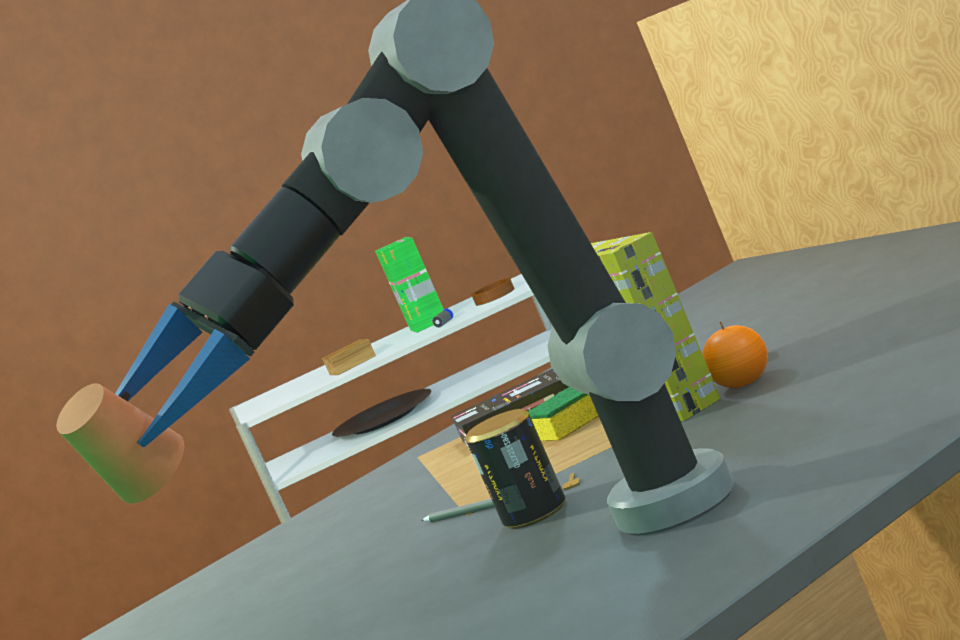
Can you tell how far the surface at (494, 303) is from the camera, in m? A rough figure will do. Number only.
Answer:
3.3
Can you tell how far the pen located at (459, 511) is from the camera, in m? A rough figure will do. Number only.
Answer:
1.8
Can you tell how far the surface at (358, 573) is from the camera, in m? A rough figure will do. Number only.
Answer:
1.7
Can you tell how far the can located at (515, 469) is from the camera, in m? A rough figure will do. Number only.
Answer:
1.6
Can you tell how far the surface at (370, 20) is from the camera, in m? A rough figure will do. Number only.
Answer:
4.8
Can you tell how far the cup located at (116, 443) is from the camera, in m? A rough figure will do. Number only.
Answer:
1.3
